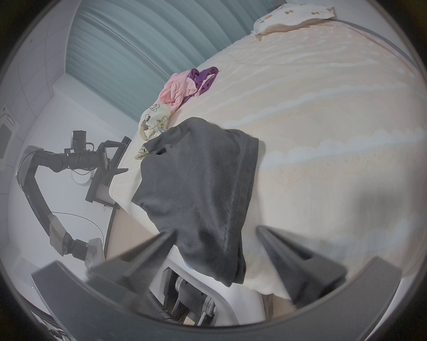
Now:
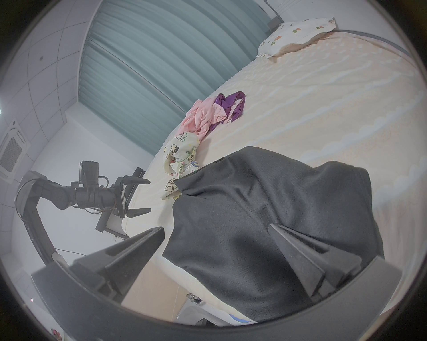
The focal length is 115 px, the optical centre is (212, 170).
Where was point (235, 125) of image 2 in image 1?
[199, 98]
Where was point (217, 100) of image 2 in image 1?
[191, 74]
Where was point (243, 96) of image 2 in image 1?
[216, 72]
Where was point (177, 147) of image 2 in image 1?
[149, 116]
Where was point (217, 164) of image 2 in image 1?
[170, 130]
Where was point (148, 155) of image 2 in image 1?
[134, 123]
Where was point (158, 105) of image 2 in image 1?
[146, 72]
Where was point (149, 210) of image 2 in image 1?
[127, 169]
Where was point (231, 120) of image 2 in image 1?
[200, 93]
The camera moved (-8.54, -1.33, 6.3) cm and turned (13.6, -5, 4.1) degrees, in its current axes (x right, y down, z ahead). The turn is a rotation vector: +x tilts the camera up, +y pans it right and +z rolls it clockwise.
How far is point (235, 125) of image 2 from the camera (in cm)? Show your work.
Same point in image 1: (199, 98)
Lens distortion: too large to triangulate
Depth ≈ 30.5 cm
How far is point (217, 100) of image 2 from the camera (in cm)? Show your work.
Same point in image 1: (191, 74)
Lens distortion: too large to triangulate
Depth ≈ 35.4 cm
